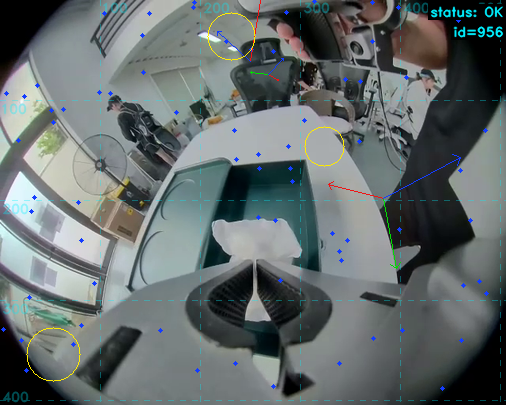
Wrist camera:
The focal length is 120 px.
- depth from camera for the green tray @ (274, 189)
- Roughly 22.5 centimetres.
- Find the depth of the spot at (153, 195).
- Roughly 189.8 centimetres.
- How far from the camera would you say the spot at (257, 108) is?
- Roughly 85.0 centimetres.
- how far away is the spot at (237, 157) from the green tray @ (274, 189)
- Roughly 18.1 centimetres.
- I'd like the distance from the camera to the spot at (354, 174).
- Roughly 20.0 centimetres.
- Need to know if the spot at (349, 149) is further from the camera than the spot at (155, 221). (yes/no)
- Yes.
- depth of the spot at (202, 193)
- Roughly 18.0 centimetres.
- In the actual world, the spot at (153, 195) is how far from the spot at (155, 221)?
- Roughly 246.5 centimetres.
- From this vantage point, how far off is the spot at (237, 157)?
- Roughly 34.1 centimetres.
